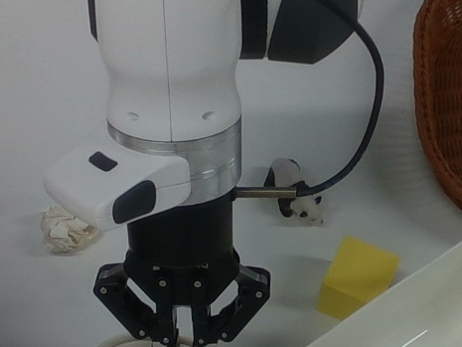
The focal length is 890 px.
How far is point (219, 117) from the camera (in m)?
0.546
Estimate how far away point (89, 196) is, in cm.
53.3
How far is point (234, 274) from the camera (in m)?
0.642
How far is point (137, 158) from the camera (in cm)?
54.5
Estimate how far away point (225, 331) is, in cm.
67.1
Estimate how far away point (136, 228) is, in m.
0.600
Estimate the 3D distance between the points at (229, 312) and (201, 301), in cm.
4.2
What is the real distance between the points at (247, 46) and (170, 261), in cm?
15.7
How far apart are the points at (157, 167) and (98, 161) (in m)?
0.040
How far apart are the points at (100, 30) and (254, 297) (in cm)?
22.4
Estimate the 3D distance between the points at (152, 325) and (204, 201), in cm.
12.8
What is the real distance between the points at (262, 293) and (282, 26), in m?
0.189
